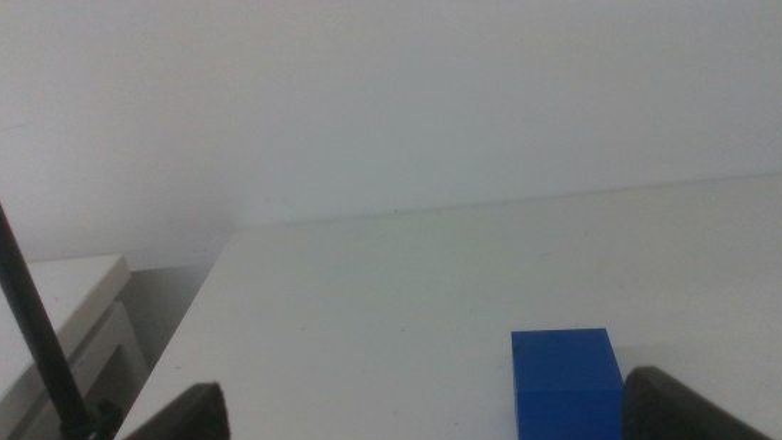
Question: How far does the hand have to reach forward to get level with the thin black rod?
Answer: approx. 29.0 cm

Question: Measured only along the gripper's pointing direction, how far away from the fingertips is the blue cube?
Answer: approx. 15.8 cm

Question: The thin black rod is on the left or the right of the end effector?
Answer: left

